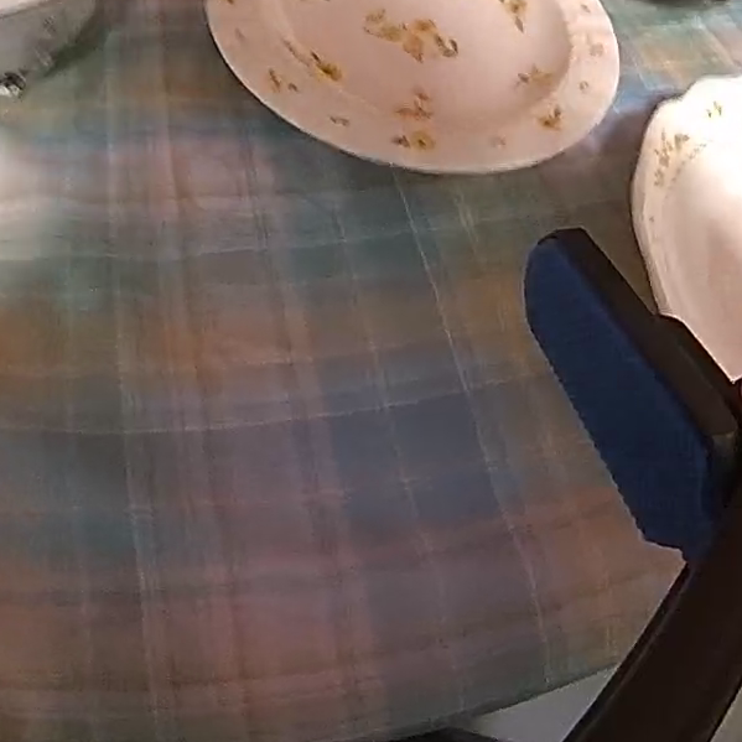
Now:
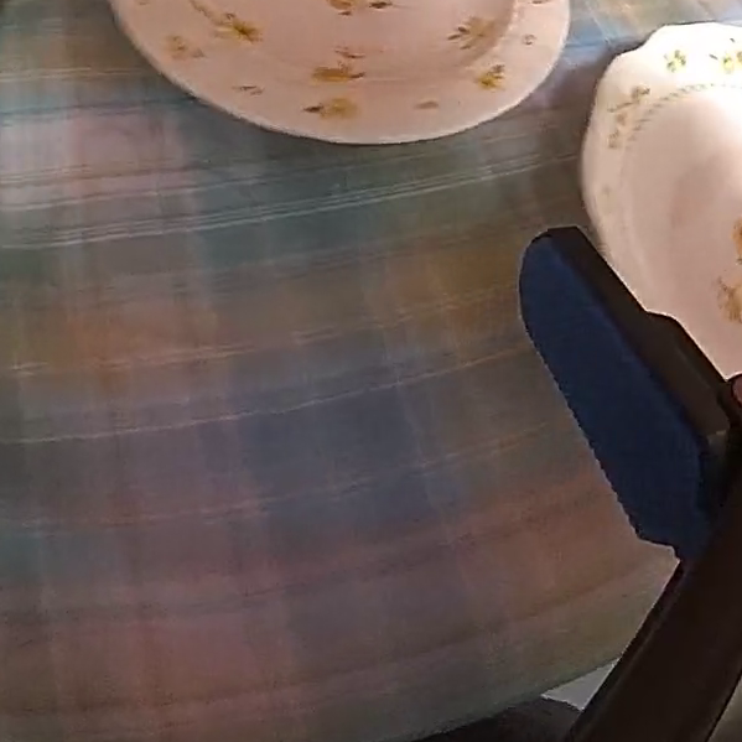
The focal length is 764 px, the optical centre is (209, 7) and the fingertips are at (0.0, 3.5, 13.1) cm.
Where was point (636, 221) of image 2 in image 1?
[678, 253]
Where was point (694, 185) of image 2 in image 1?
[729, 223]
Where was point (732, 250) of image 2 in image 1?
out of view
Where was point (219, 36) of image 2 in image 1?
[308, 74]
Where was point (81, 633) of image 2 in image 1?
[172, 612]
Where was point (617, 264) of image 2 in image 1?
[661, 290]
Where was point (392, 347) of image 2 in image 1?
[460, 356]
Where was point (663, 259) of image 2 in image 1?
[702, 288]
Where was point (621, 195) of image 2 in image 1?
[664, 229]
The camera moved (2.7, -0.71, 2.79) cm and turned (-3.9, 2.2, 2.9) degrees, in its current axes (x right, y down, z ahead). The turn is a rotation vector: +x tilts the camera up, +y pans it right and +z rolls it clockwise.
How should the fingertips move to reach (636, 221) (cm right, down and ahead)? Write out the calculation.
Same point in image 1: (678, 253)
Lens distortion: too large to triangulate
Depth ≈ 24.9 cm
Right of the camera ≈ 16.2 cm
Down from the camera ≈ 8.1 cm
Offset = (right, down, depth) − fingertips = (16.2, 8.1, 24.9) − (0.0, 3.5, 13.1) = (16.2, 4.6, 11.8) cm
Between the fingers? no
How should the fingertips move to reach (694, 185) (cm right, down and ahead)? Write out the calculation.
Same point in image 1: (729, 223)
Lens distortion: too large to triangulate
Depth ≈ 26.4 cm
Right of the camera ≈ 20.1 cm
Down from the camera ≈ 7.3 cm
Offset = (right, down, depth) − fingertips = (20.1, 7.3, 26.4) − (0.0, 3.5, 13.1) = (20.1, 3.8, 13.3) cm
Between the fingers? no
